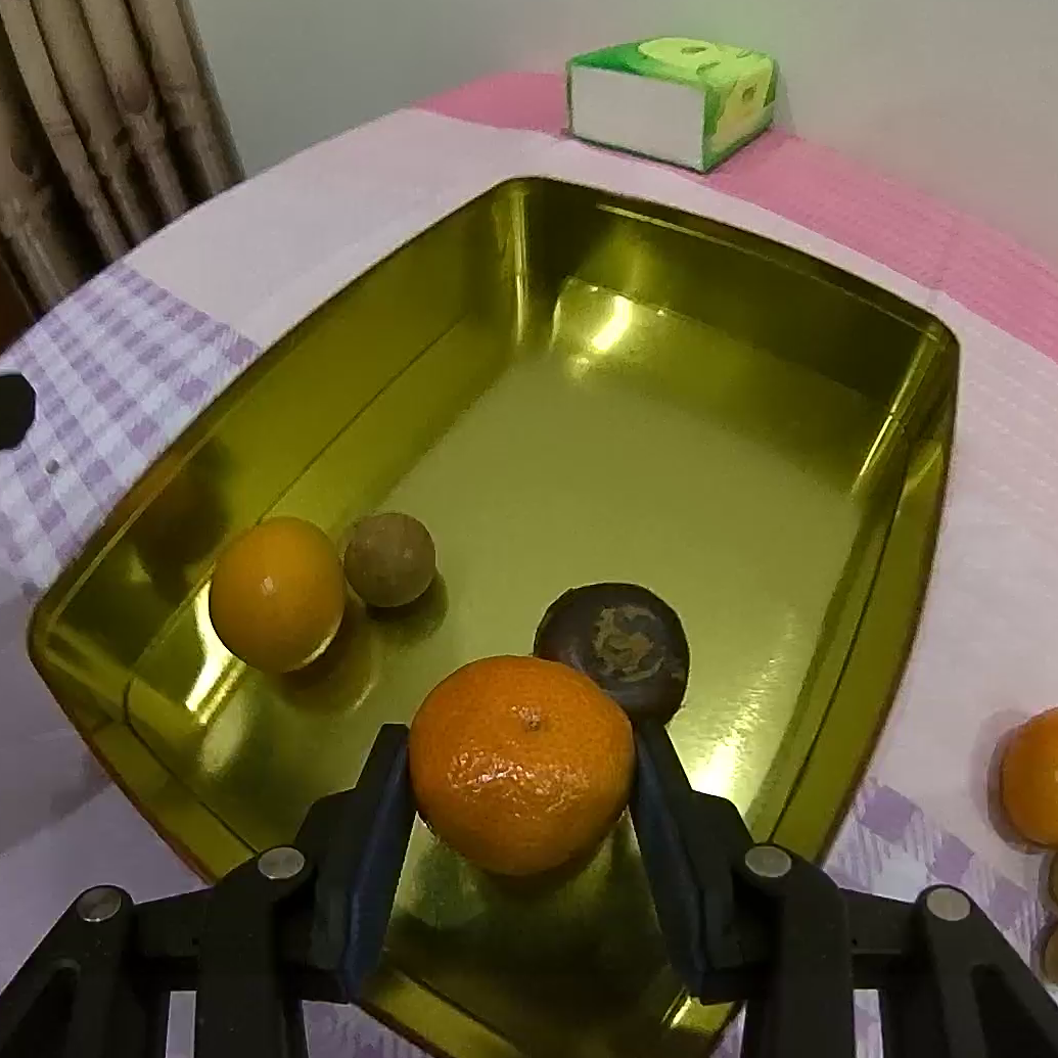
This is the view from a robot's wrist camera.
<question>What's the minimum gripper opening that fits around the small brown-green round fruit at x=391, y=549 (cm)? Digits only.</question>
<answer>2.4</answer>
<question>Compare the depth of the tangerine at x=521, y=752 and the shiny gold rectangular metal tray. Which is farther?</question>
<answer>shiny gold rectangular metal tray</answer>
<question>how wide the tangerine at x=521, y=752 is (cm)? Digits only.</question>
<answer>4.0</answer>
